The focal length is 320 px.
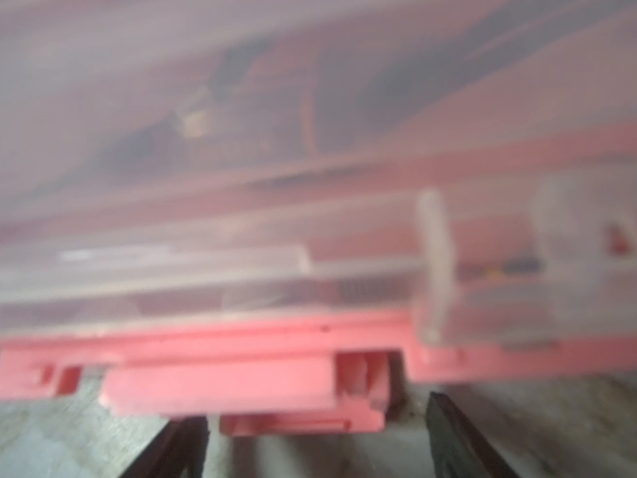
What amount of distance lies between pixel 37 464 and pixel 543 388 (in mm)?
167

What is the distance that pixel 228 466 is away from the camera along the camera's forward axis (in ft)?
0.341

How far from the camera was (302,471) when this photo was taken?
0.100 meters

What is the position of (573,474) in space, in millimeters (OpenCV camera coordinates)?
(70, 60, 91)

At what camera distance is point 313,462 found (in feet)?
0.331

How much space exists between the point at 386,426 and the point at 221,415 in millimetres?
52

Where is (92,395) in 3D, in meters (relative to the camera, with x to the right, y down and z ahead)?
(-0.082, 0.053, 0.119)

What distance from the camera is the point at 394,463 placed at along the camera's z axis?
0.321 ft

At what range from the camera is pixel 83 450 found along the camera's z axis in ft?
0.368

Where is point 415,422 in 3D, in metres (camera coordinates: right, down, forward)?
(0.030, 0.052, 0.101)

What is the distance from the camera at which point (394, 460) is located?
98mm

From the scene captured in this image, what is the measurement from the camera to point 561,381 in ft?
0.327

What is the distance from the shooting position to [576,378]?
0.100 metres

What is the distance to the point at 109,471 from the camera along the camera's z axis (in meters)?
0.108

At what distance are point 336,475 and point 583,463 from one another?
0.069 metres
